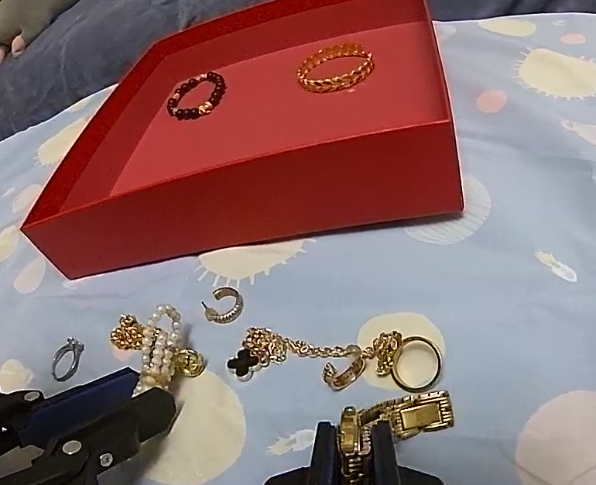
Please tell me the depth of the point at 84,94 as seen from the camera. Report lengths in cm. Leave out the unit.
99.1
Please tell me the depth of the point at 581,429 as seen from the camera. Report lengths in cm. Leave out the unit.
13.0
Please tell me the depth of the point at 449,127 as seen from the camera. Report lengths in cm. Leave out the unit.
17.3
